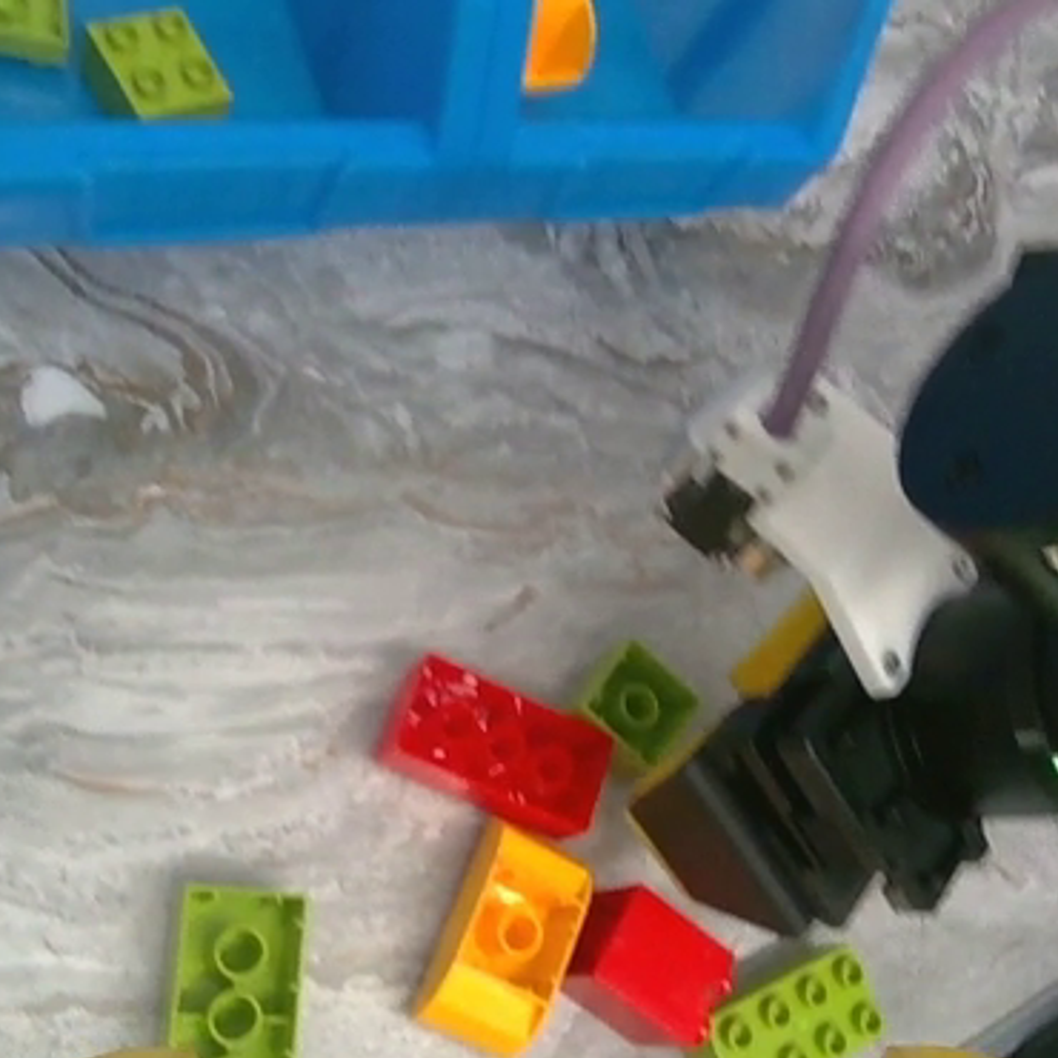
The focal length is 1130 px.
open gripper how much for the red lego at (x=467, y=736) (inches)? Approximately 1.3 inches
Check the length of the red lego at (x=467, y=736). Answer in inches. Approximately 2.6 inches
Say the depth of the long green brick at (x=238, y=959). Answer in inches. Approximately 11.3 inches
